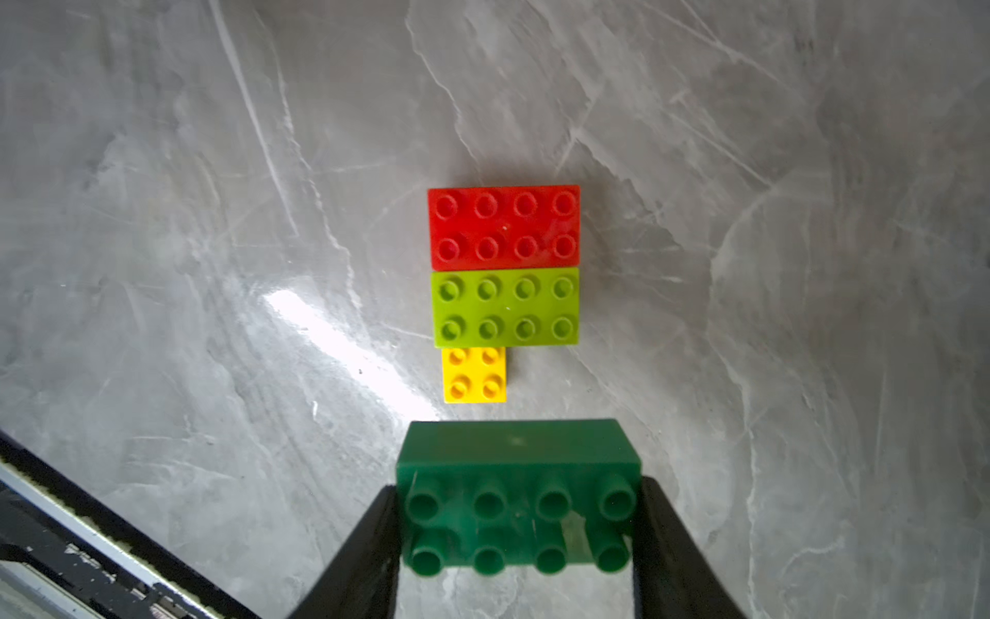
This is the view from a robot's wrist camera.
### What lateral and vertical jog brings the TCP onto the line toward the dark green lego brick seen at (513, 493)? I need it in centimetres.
right 0.5 centimetres; up 0.9 centimetres

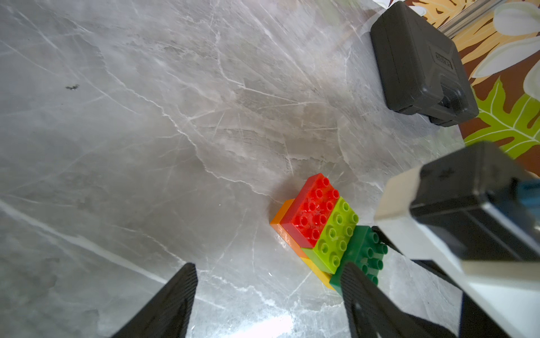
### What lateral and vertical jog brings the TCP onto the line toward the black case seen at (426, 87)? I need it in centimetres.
right 25.9 centimetres; up 5.7 centimetres

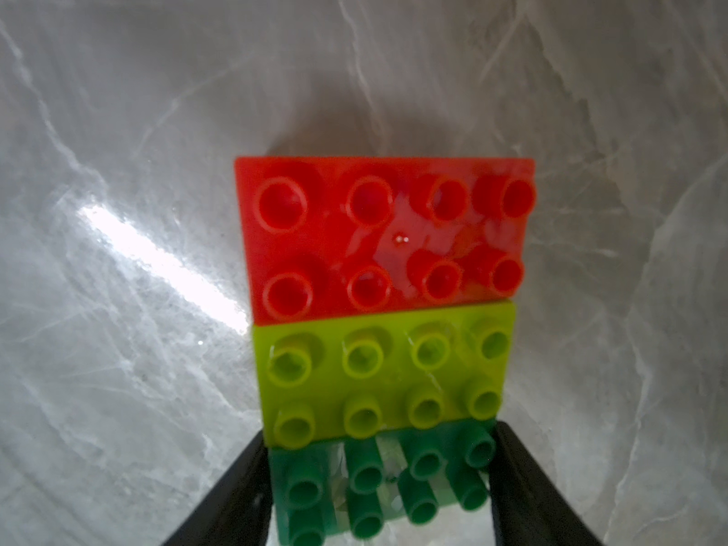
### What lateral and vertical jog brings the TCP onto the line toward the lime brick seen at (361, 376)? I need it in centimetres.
left 0.2 centimetres; up 3.7 centimetres

